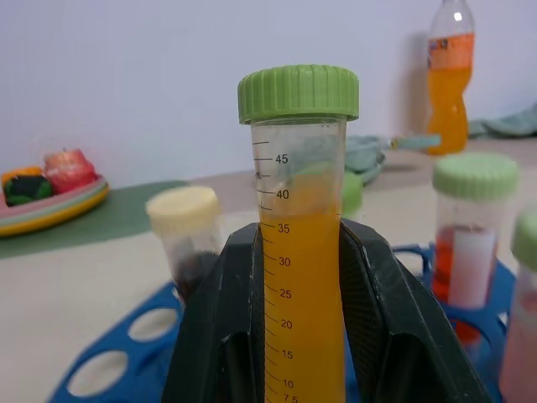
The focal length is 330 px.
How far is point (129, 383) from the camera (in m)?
0.156
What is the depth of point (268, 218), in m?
0.095
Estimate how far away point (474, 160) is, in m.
0.156
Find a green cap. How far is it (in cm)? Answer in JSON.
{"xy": [300, 88], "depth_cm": 7.8}
